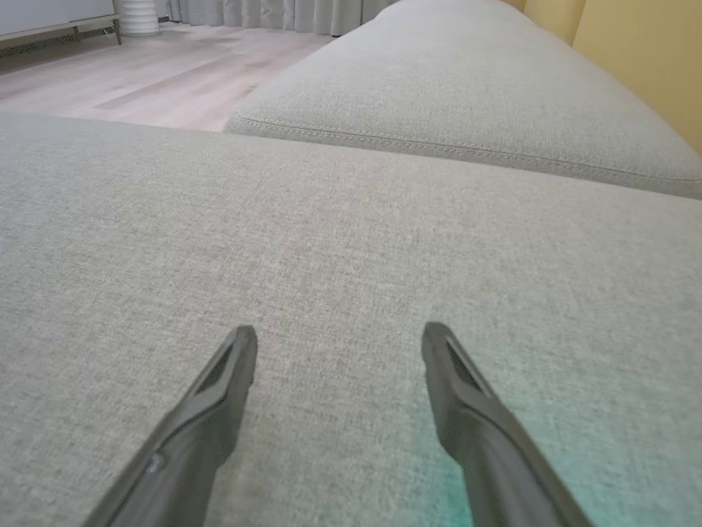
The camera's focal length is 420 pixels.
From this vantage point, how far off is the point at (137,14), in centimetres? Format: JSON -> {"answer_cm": 280.1}
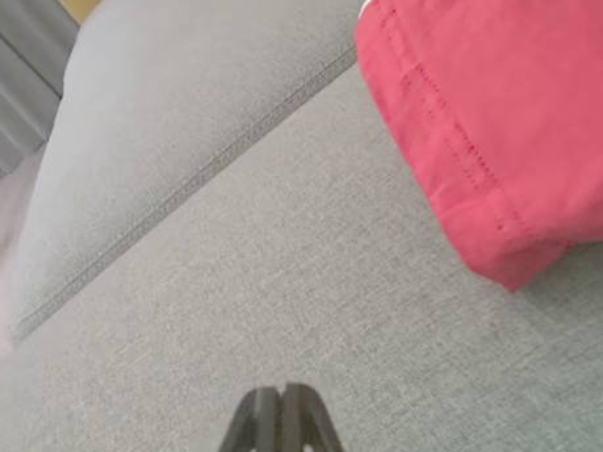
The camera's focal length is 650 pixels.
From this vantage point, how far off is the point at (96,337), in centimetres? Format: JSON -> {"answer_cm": 33.7}
